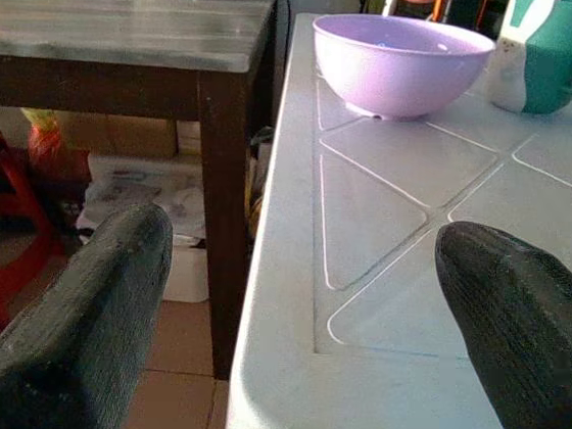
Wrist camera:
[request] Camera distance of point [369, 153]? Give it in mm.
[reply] 272
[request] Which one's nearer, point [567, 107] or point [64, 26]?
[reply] point [567, 107]
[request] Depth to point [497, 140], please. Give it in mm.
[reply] 309
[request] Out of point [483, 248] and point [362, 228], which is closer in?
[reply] point [483, 248]
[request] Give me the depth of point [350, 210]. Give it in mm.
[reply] 219
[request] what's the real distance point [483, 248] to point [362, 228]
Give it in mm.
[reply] 123
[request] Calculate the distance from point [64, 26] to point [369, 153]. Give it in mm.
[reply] 456
